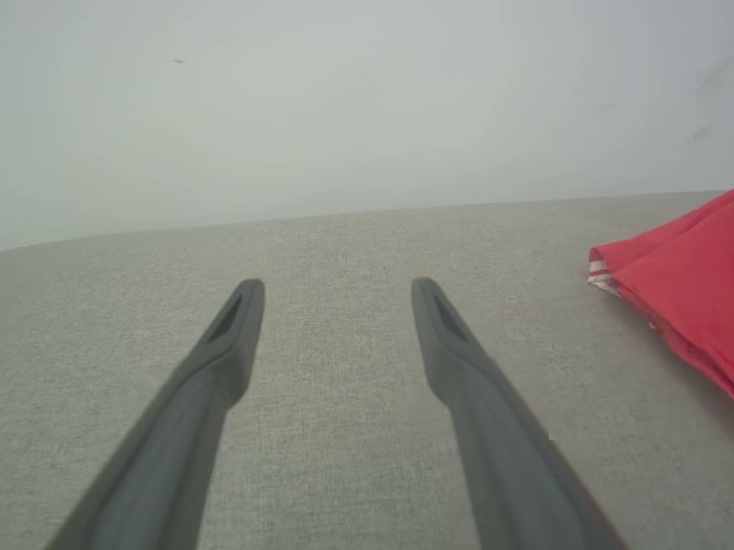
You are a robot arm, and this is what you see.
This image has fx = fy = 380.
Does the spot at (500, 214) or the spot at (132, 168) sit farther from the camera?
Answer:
The more distant is the spot at (132, 168).
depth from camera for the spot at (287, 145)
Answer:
It's 56.3 cm away.
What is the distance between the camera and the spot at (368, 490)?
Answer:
The camera is 17.7 cm from the spot at (368, 490).
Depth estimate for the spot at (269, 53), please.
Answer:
That's 49.3 cm.
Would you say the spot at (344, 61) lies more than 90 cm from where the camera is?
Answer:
No.
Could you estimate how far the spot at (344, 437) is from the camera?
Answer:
19.7 cm, roughly.
